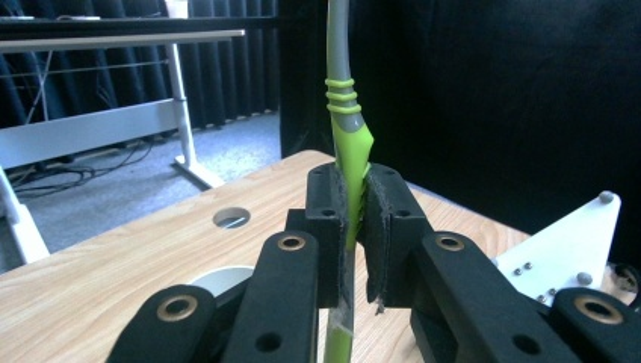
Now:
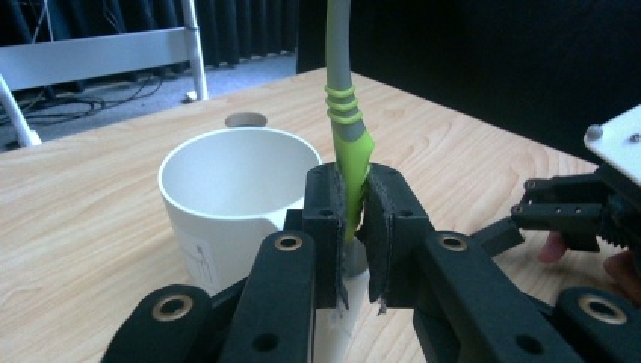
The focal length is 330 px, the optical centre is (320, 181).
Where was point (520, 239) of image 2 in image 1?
hidden
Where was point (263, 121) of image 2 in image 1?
[247, 216]
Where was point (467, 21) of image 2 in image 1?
[432, 87]
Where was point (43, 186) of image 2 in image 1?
[51, 303]
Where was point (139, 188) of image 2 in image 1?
[139, 297]
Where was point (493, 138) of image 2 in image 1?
[450, 217]
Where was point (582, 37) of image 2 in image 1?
[531, 99]
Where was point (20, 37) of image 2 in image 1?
[15, 117]
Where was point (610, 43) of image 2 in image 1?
[554, 104]
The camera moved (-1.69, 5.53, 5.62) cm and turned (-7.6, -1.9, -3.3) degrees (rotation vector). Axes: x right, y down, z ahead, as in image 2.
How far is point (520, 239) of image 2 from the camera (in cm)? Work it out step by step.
Same point in image 1: hidden, so can't triangulate
Estimated depth ~ 22.9 cm
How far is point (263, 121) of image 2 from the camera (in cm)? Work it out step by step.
Same point in image 1: (247, 216)
Lens distortion: small
Corrected for the turn = (247, 216) rotated by (7.6, 1.9, 3.3) degrees = (258, 168)
Disparity in y = 168 - 121 = 47 px
Pixels from centre = 168 - 181 = -13 px
Depth = (focal length * move down - pixels from centre * move ahead) / disparity = (330 * 5.53 - (-13) * 5.62) / 47 = (1824.9 - (-73.06)) / 47 = 1897.96 / 47 = 40.4 cm
